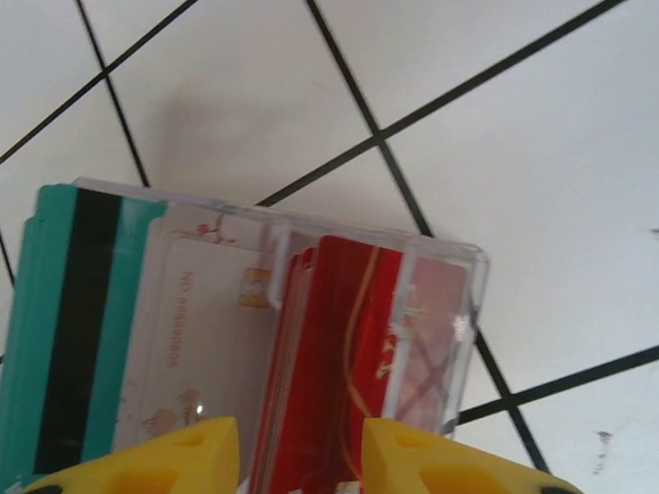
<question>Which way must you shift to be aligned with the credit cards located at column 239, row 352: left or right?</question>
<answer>From what I can see, left.</answer>
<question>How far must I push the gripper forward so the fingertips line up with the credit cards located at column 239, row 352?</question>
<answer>About 3 centimetres.</answer>
